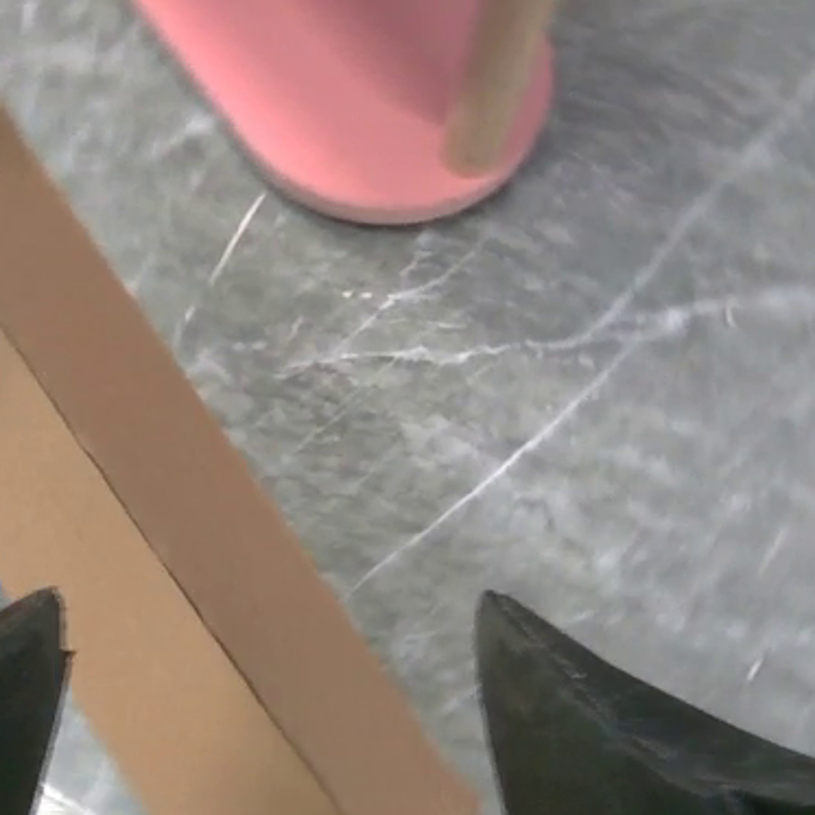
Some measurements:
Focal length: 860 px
If we only count the gripper's forward direction, how far is the cardboard at (265, 741) from the fingertips? 0.016m
What lateral correction lines the TCP up with the cardboard at (265, 741)? 0.003m to the left
